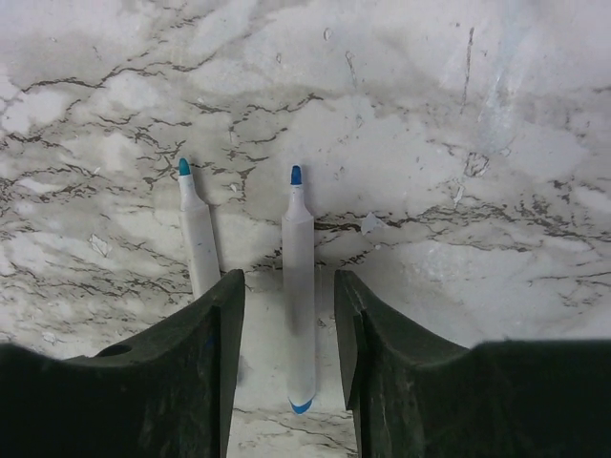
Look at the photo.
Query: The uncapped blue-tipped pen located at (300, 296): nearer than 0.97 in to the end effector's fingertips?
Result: Yep
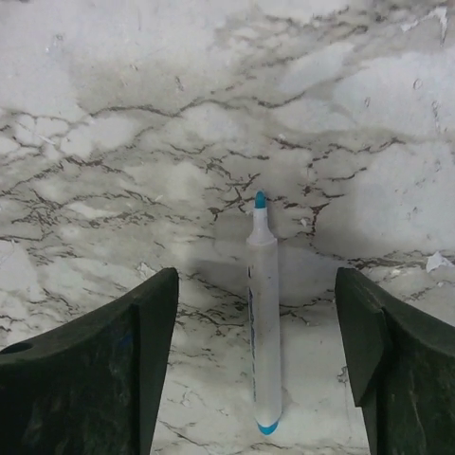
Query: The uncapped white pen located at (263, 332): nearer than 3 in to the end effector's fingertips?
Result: Yep
